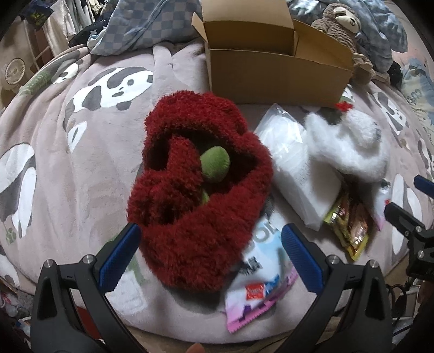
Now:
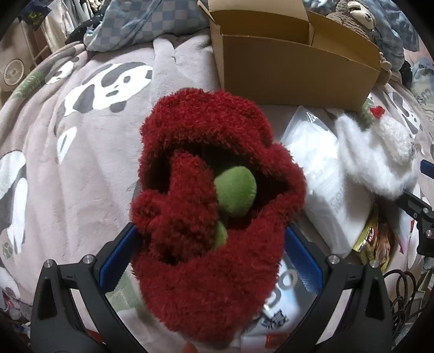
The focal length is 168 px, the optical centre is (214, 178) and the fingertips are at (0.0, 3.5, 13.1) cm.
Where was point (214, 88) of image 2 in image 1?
[204, 90]
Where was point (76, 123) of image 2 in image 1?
[86, 118]
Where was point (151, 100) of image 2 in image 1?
[152, 100]
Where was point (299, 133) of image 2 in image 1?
[270, 124]
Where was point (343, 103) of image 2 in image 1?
[319, 101]
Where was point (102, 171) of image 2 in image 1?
[110, 156]
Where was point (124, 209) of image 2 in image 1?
[128, 186]
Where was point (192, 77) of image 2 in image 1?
[186, 82]
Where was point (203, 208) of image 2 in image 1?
[193, 173]
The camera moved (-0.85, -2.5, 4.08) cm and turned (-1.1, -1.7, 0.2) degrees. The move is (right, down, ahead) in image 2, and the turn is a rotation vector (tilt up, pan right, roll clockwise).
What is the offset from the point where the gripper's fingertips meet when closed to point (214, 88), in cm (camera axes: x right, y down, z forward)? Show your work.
Match in image 1: (204, 90)
Lens distortion: too large to triangulate
Depth by eye ≈ 18.7 cm
Right of the camera ≈ 0.0 cm
Down from the camera ≈ -11.1 cm
From the fingertips = (right, down, depth) - fingertips = (0.0, -11.1, 18.7) - (0.0, 3.5, 13.1) = (0.0, -14.6, 5.6) cm
Between the fingers? no
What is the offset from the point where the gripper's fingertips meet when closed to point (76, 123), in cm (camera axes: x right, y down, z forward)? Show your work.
Match in image 1: (86, 118)
Lens distortion: too large to triangulate
Depth by eye ≈ 19.0 cm
Right of the camera ≈ -22.1 cm
Down from the camera ≈ -8.8 cm
From the fingertips = (right, down, depth) - fingertips = (-22.1, -8.8, 19.0) - (0.0, 3.5, 13.1) = (-22.1, -12.3, 5.9) cm
Between the fingers? no
